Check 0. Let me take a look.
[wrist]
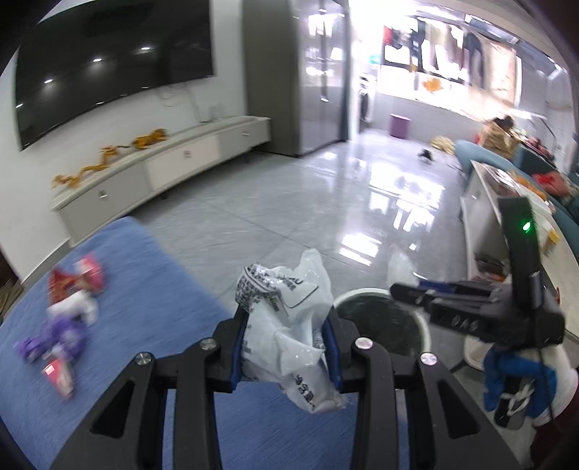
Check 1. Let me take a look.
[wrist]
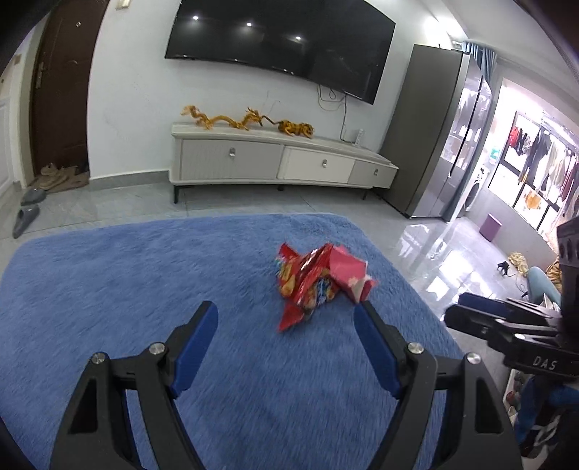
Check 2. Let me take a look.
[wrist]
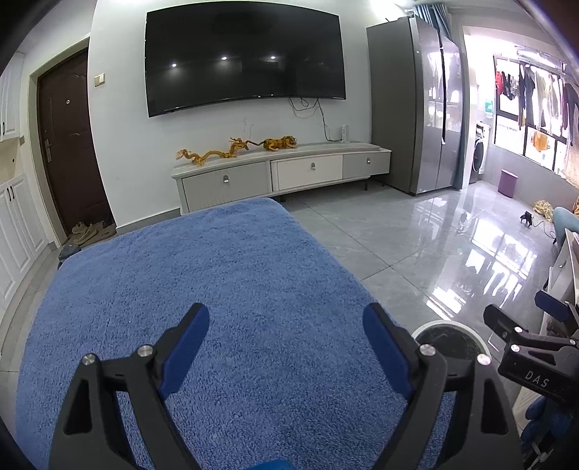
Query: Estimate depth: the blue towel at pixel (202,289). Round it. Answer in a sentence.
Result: Along the camera's viewing axis, the blue towel at pixel (202,289) is 0.3 metres out.
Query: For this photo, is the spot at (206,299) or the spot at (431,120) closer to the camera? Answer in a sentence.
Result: Out of the spot at (206,299) and the spot at (431,120), closest to the camera is the spot at (206,299).
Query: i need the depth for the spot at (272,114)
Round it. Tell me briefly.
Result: The spot at (272,114) is at a depth of 1.5 metres.
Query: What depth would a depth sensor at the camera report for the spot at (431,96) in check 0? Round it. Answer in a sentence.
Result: The spot at (431,96) in check 0 lies at roughly 2.5 metres from the camera.
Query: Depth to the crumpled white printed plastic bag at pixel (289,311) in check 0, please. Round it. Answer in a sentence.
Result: The depth at the crumpled white printed plastic bag at pixel (289,311) in check 0 is 0.1 metres.
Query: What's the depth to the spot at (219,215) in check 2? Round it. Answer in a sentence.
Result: The spot at (219,215) in check 2 has a depth from the camera of 0.5 metres.
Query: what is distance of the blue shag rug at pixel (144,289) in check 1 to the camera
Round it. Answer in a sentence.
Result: The blue shag rug at pixel (144,289) in check 1 appears at a camera distance of 0.2 metres.
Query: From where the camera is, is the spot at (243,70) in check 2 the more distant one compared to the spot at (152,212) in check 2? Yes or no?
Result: No
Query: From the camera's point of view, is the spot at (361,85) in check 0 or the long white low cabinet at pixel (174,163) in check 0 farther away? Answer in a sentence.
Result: Of the long white low cabinet at pixel (174,163) in check 0 and the spot at (361,85) in check 0, the one sitting further away is the spot at (361,85) in check 0.
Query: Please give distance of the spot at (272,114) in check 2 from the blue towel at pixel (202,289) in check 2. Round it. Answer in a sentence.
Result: From the spot at (272,114) in check 2 to the blue towel at pixel (202,289) in check 2 it is 1.6 metres.
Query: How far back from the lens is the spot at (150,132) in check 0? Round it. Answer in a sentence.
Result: The depth at the spot at (150,132) in check 0 is 1.2 metres.
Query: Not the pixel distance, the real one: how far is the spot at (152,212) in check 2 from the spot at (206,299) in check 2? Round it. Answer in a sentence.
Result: The Euclidean distance from the spot at (152,212) in check 2 to the spot at (206,299) in check 2 measures 1.5 metres.
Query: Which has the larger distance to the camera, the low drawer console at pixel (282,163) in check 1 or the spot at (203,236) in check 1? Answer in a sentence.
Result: In terms of distance to the camera, between the low drawer console at pixel (282,163) in check 1 and the spot at (203,236) in check 1 the larger belongs to the low drawer console at pixel (282,163) in check 1.
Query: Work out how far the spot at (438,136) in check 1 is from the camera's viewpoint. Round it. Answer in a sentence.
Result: The spot at (438,136) in check 1 is at a depth of 1.4 metres.
